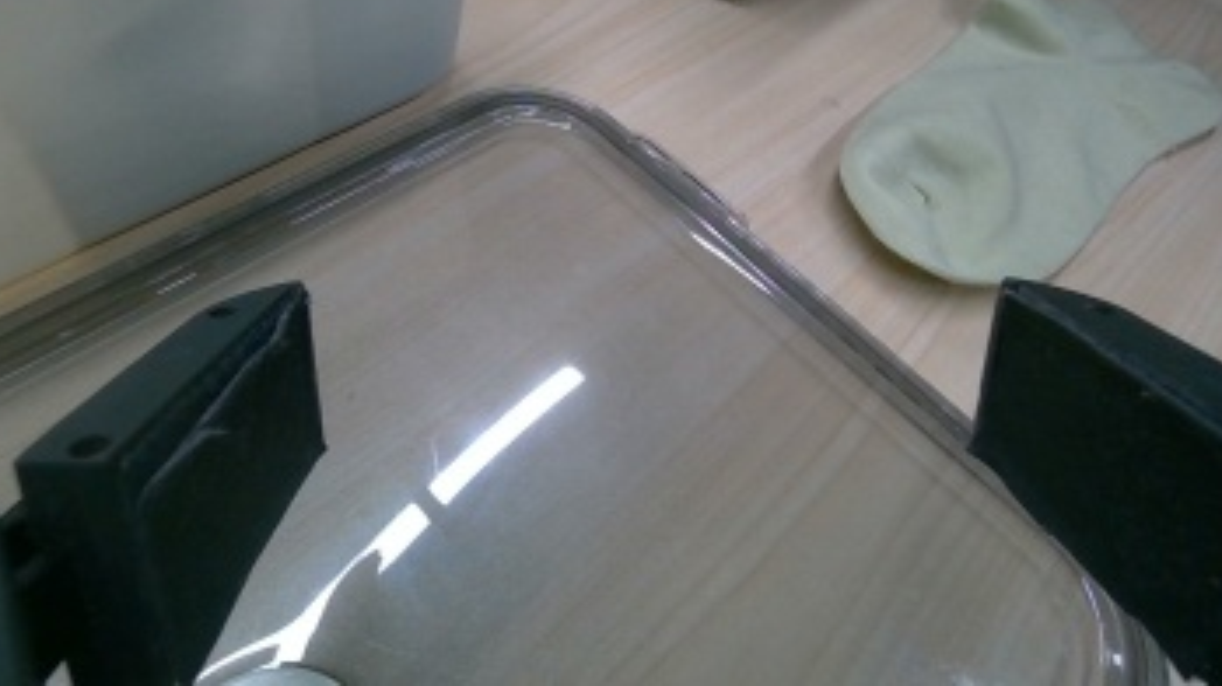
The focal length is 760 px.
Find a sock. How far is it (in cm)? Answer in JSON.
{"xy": [992, 152], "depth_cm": 23.7}
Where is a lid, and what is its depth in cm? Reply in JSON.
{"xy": [642, 488], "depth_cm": 15.6}
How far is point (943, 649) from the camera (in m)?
0.15
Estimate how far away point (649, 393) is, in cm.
16.9
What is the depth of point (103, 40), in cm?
12.9
